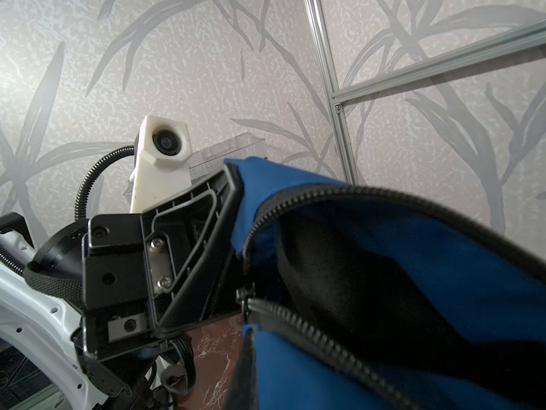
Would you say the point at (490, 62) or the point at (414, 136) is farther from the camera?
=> the point at (414, 136)
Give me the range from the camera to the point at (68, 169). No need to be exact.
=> 53 centimeters
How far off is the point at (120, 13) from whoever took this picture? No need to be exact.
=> 51 centimeters
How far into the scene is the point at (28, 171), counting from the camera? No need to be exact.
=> 50 centimeters
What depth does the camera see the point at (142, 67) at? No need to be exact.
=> 55 centimeters
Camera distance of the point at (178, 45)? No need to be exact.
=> 57 centimeters
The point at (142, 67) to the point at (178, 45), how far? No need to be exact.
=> 10 centimeters
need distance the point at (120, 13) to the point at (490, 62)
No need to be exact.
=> 75 centimeters
